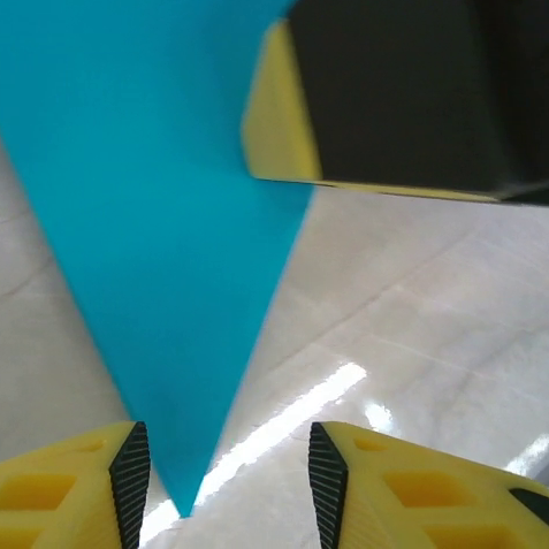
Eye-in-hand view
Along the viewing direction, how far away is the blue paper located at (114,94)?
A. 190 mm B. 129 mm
B. 129 mm
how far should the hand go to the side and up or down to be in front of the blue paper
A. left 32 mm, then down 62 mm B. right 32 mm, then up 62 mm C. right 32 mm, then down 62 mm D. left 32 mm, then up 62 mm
D. left 32 mm, then up 62 mm
